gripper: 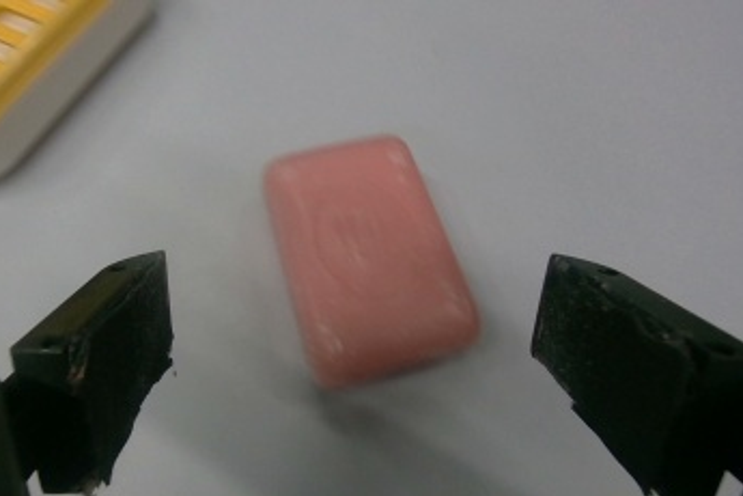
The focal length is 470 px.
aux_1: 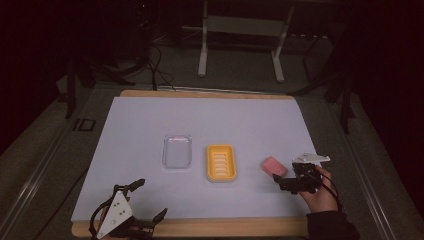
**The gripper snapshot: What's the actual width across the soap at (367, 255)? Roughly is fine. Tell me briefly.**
The soap at (367, 255): about 5 centimetres.

